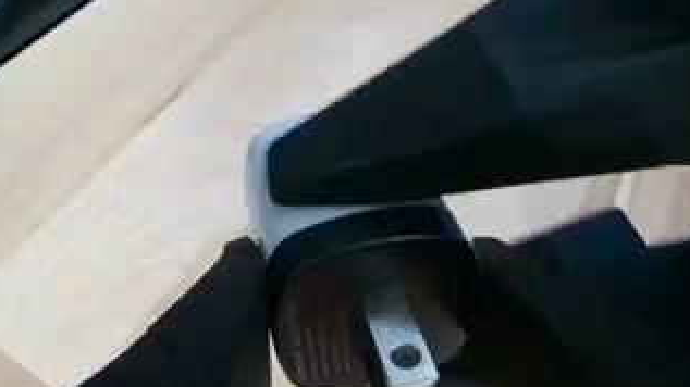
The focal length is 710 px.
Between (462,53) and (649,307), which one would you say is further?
(649,307)

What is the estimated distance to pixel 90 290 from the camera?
21.6cm

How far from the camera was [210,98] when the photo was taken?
0.268 metres

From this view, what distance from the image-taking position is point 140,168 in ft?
0.796

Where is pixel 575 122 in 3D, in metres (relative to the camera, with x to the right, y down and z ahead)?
(0.029, -0.009, 0.090)

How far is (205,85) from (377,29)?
95 mm

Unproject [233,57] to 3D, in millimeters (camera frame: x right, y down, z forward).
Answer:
(-45, -55, 282)

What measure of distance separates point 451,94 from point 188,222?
0.159 metres

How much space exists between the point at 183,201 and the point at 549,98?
17.4 centimetres

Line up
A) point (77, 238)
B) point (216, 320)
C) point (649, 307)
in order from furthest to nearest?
point (77, 238)
point (649, 307)
point (216, 320)

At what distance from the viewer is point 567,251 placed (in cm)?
14.2

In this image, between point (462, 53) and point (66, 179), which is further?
point (66, 179)

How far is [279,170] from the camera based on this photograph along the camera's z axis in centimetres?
10.3

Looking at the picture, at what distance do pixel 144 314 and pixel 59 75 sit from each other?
0.306ft

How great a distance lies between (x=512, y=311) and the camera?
3.38 inches

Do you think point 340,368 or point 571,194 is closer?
point 340,368

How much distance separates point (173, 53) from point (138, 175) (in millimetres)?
58

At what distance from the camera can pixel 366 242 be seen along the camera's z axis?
9.3cm

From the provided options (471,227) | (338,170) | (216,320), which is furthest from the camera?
(471,227)

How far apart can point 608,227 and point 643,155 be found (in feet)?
0.197

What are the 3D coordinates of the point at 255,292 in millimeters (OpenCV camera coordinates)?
(-11, 12, 86)

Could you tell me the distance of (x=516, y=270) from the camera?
0.094 metres

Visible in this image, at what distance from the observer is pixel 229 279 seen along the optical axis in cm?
9.0
